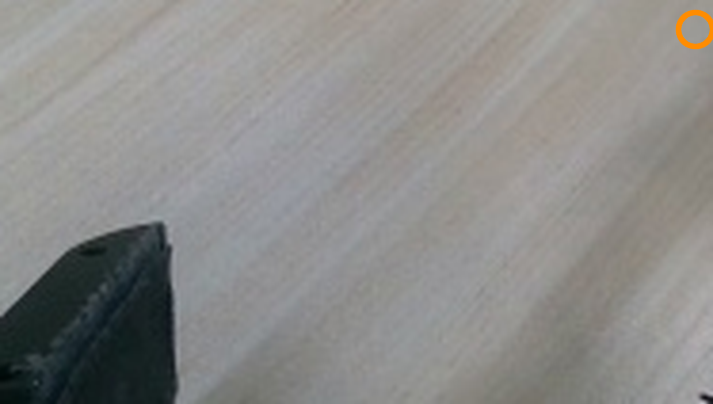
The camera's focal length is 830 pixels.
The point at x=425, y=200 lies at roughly 14 cm from the camera.
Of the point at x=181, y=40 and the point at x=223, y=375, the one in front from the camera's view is the point at x=223, y=375.
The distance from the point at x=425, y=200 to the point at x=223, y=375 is 4 cm.
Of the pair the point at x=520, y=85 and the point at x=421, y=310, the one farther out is the point at x=520, y=85.
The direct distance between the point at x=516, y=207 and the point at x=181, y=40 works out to 7 cm.
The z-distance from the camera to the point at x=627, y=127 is 15 cm.
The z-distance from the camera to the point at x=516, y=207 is 14 cm.
